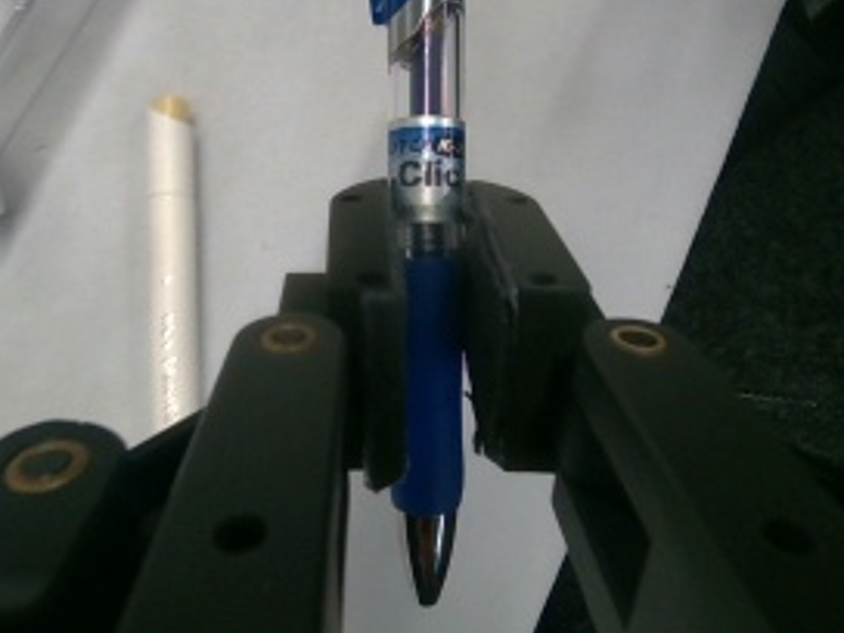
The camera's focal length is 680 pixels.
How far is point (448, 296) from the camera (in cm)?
9.9
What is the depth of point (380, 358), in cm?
8.1
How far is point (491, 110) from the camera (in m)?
0.216
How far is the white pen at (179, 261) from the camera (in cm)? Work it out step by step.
True span ≈ 1.3 cm
Endpoints: (151, 262), (201, 261)
Apparent span = √((201 − 151)² + (262 − 261)²) = 50 px
Depth = focal length × true span / apparent span = 680 × 1.3 / 50 = 17.7 cm
